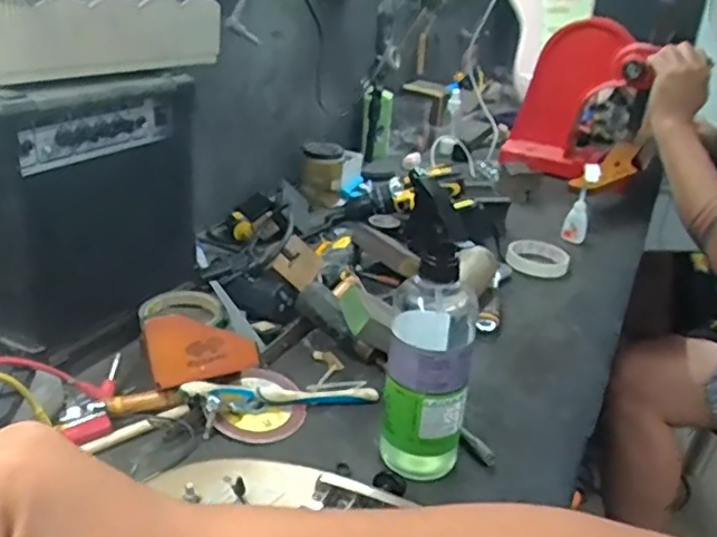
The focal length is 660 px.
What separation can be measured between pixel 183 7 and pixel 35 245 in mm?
284

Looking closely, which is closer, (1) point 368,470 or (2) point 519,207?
(1) point 368,470

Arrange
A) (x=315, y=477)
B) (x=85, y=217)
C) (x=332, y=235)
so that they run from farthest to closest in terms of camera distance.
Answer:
1. (x=332, y=235)
2. (x=85, y=217)
3. (x=315, y=477)

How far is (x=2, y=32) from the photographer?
51.9 cm

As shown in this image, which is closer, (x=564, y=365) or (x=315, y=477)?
(x=315, y=477)

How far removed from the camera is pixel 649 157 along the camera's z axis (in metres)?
1.276

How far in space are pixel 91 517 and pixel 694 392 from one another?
115.0cm

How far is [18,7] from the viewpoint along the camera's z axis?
0.522 metres

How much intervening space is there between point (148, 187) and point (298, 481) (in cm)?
38.5

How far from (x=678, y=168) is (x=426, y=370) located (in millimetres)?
834

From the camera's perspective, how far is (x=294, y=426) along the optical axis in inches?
23.78

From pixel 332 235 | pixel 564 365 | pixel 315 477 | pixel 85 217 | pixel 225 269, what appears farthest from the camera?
pixel 332 235

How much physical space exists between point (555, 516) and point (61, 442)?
0.239m

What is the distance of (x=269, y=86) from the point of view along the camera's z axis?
1.067 metres

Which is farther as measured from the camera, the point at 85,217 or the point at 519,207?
the point at 519,207

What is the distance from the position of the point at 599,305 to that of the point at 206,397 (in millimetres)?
535

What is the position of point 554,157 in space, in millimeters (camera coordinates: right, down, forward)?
(400, -227, 1364)

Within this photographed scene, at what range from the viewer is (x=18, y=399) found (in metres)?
0.512

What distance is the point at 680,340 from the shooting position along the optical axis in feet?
3.779

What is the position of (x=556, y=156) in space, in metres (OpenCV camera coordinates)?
(0.403, -0.228, 1.359)

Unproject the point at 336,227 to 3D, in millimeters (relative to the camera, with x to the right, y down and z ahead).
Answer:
(-35, -63, 1018)

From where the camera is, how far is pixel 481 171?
4.438 feet

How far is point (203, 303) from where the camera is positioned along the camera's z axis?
730 millimetres
